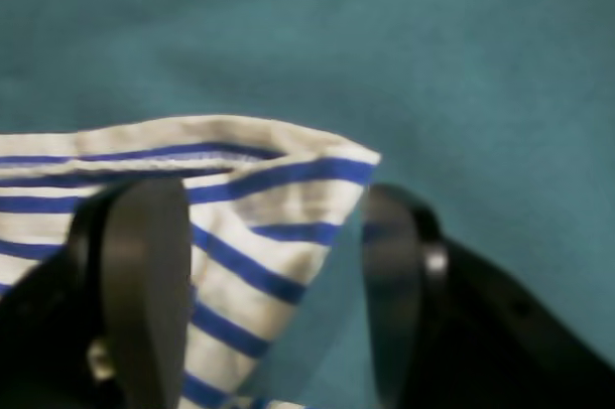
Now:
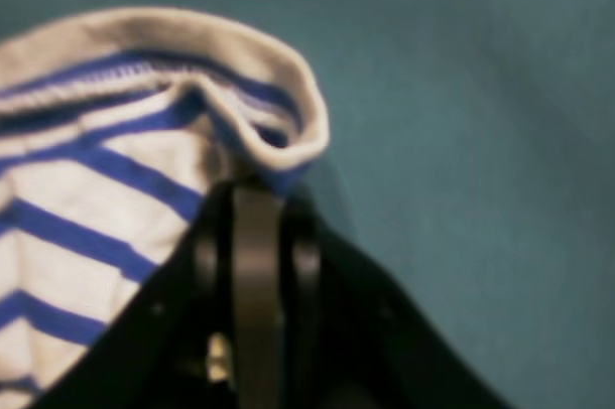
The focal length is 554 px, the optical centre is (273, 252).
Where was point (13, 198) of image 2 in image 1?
hidden
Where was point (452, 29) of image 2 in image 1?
[415, 140]
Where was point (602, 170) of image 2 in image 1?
[504, 237]
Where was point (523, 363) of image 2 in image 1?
hidden
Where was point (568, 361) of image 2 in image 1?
hidden
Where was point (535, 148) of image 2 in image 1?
[464, 219]
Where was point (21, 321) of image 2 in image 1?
hidden
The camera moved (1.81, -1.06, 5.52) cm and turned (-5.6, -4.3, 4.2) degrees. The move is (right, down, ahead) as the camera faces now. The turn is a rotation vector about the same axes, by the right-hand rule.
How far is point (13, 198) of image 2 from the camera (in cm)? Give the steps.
In image 1: hidden, so can't triangulate
Depth ≈ 12.1 cm
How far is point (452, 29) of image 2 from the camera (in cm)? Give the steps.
In image 1: (415, 140)
Lens distortion: small
Corrected for the turn = (415, 140) rotated by (5.6, 4.3, -4.2) degrees = (454, 67)
Disparity in y = 67 - 29 = 38 px
Pixels from centre = 67 - 252 = -185 px
Depth = (focal length * move down - pixels from centre * move ahead) / disparity = (554 * (-1.06) - (-185) * 5.52) / 38 = (-587.24 - (-1021.2)) / 38 = 433.96 / 38 = 11.4 cm
